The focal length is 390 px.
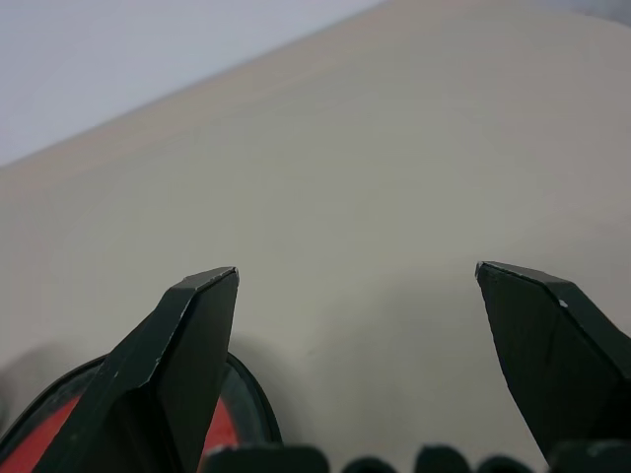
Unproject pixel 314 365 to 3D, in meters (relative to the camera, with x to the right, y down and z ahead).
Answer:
(0.002, 0.059, 0.177)

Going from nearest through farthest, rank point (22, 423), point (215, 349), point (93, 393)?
point (93, 393), point (215, 349), point (22, 423)

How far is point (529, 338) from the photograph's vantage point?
0.258 ft

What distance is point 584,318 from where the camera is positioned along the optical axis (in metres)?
0.068

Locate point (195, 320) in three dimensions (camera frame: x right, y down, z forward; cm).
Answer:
(-2.1, 1.6, 7.1)

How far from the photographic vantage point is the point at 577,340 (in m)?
0.066

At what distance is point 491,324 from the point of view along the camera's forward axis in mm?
95

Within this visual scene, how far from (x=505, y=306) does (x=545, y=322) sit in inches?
0.60

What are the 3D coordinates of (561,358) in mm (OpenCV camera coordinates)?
(45, 22, 69)

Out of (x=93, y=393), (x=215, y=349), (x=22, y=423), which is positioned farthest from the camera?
(x=22, y=423)

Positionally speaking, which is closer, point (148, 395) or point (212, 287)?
point (148, 395)

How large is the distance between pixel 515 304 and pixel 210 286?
0.217 ft

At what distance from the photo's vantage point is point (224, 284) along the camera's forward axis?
0.091m

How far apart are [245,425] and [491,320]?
10.6 centimetres

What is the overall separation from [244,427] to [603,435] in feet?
0.412

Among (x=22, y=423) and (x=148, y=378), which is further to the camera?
(x=22, y=423)

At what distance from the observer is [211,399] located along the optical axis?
0.254 ft

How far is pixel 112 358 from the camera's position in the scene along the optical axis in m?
0.062

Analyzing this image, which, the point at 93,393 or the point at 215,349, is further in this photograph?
the point at 215,349

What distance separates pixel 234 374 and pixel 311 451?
0.417 feet

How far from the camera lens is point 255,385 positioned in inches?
6.55

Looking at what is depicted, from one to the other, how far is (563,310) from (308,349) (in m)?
0.130

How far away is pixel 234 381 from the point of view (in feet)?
0.546
